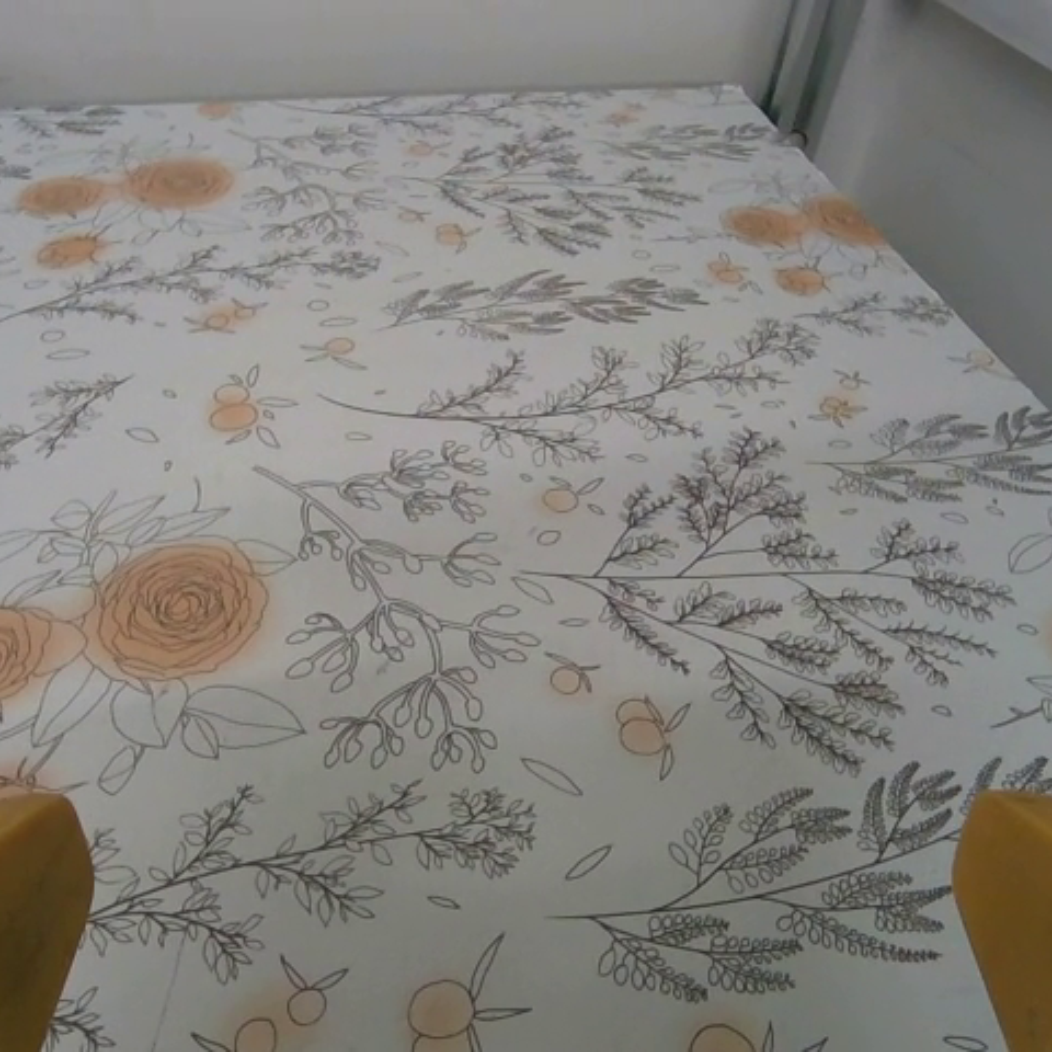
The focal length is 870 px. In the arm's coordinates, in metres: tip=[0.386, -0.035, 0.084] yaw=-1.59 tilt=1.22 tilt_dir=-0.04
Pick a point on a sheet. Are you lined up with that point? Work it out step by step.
Sheet: pixel (522, 581)
Where the gripper would land if lowered vertically: (500, 1017)
Gap right in the picture: about 0.003 m
Gap up in the picture: about 0.094 m
Picture right, in the arm's axes = (cos(yaw), sin(yaw)) = (cos(-1.59), sin(-1.59)) = (-0.019, -1.000)
Picture up, in the arm's axes = (-sin(yaw), cos(yaw)) = (1.000, -0.019)
Move = gap right * picture right + gap up * picture up = 0.003 * (-0.019, -1.000) + 0.094 * (1.000, -0.019) = (0.094, -0.005) m
Target = tip + move = (0.386, -0.035) + (0.094, -0.005) = (0.480, -0.040) m
Distance to move = sqrt(0.094^2 + (-0.005)^2) = 0.094 m
Lined up (within 0.02 m)? 0.094 >= 0.02, so no
